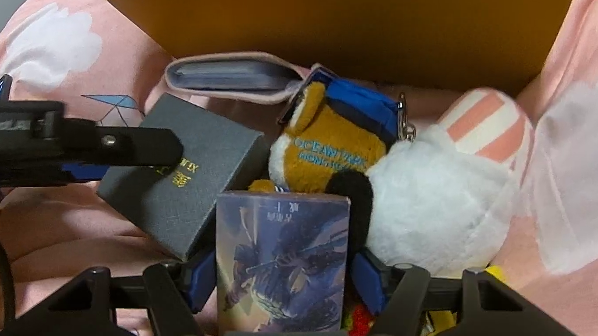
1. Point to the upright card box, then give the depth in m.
281,252, 0.113 m
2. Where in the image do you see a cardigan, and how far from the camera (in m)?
This image doesn't seem to have a cardigan in it.
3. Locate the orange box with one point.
336,7
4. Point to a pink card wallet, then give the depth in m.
227,78, 0.157 m
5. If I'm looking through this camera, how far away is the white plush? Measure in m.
I'd say 0.122 m.
